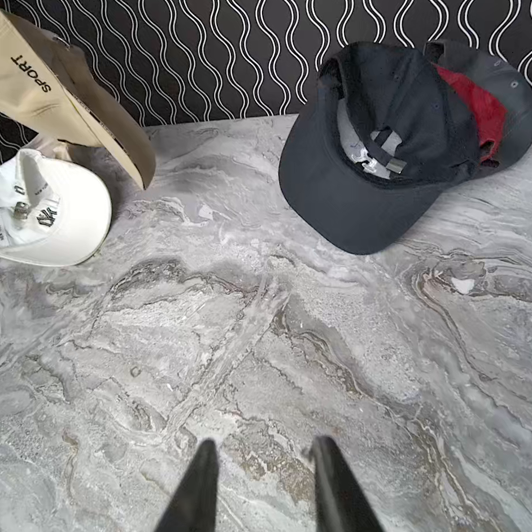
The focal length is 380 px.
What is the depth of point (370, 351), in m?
0.380
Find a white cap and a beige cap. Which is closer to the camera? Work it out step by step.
White cap: pixel (32, 210), depth ~ 64.3 cm
Beige cap: pixel (32, 78), depth ~ 39.6 cm
Comparison: 39.6 < 64.3
Answer: beige cap
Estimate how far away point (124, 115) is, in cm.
48.3
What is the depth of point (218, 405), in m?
0.391
